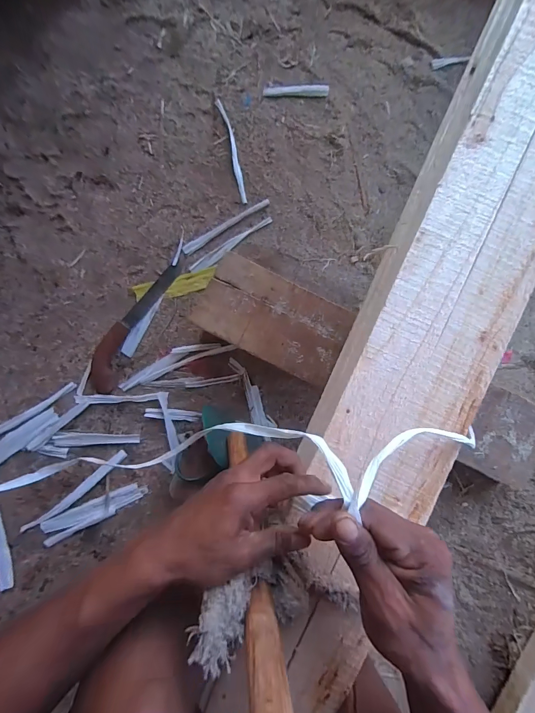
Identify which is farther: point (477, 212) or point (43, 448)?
point (43, 448)

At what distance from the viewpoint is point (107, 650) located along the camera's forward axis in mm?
268

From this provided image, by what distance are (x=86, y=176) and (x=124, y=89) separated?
0.556ft

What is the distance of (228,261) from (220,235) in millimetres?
130

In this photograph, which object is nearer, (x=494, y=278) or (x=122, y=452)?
(x=494, y=278)

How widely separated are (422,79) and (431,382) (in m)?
0.577

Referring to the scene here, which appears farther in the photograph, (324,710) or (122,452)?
(122,452)

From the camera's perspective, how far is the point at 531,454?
0.479 meters

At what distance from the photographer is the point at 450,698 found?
8.10 inches

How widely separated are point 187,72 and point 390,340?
2.063ft

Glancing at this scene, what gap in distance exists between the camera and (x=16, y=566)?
570 mm

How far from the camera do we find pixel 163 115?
609 mm

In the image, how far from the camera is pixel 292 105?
23.60 inches

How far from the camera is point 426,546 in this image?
214mm

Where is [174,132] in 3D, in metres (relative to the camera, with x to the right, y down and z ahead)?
(-0.168, -0.405, 0.606)

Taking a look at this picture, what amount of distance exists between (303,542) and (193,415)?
0.366 metres

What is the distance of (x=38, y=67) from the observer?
0.616 metres

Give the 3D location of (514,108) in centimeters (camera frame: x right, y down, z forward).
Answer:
(24.4, -24.5, 33.1)

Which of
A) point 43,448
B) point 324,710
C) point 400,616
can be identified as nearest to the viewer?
point 400,616

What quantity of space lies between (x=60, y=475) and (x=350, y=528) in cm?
55.6

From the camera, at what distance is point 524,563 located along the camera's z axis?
0.521 metres

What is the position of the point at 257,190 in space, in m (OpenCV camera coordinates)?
(-0.018, -0.293, 0.594)

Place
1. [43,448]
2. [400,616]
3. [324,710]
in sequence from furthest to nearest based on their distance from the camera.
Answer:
1. [43,448]
2. [324,710]
3. [400,616]
